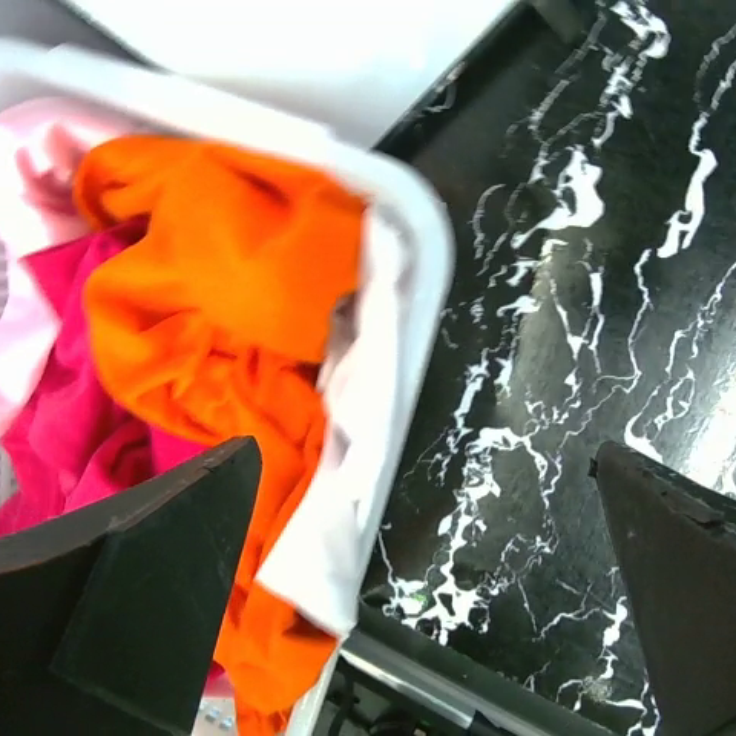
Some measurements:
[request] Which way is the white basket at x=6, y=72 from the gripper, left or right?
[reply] Left.
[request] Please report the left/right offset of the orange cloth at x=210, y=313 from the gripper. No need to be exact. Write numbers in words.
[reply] Nine centimetres to the left.
